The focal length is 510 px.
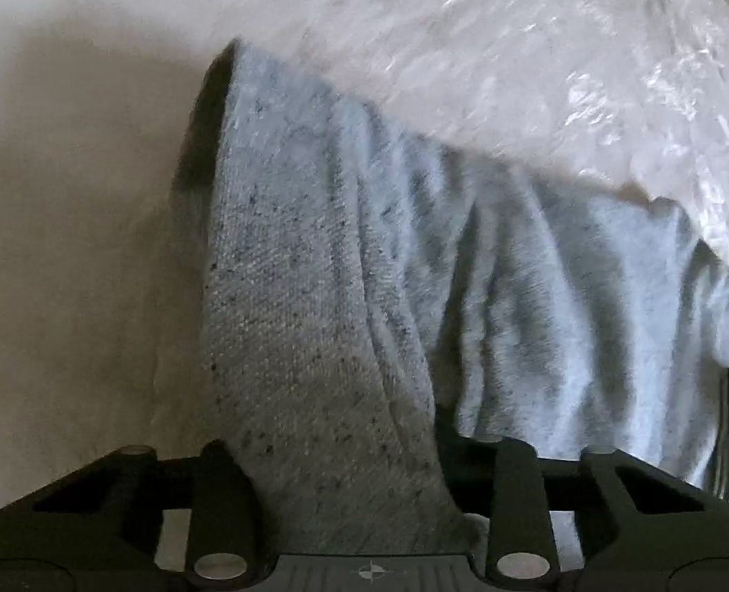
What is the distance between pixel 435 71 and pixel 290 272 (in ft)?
0.474

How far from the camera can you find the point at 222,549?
2.46 inches

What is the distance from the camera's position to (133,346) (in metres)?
0.136

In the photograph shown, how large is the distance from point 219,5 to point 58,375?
0.151m

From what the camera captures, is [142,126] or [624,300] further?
[624,300]

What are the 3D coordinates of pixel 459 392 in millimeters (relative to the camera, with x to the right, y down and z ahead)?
(32, 33, 166)

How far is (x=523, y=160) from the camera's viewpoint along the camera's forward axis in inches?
8.95

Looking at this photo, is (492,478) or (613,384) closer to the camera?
(492,478)

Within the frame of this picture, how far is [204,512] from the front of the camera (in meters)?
0.072

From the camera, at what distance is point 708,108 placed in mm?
362

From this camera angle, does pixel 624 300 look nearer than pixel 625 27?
Yes

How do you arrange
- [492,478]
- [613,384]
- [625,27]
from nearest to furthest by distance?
[492,478] < [613,384] < [625,27]

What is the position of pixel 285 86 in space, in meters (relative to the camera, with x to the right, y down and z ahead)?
(-0.026, -0.068, 0.154)

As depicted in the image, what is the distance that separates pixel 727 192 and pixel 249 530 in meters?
0.428

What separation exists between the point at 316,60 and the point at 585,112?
6.58 inches

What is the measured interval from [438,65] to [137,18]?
0.136m

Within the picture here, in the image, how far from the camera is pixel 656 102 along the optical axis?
31.1 centimetres

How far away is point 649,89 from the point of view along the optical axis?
0.312m

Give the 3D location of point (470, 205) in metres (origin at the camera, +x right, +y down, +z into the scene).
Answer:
(0.039, -0.034, 0.182)

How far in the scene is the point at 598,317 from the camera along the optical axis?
203mm

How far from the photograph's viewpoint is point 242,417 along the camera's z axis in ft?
0.333

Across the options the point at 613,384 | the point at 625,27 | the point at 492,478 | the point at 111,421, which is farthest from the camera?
the point at 625,27

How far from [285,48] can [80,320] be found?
0.128m
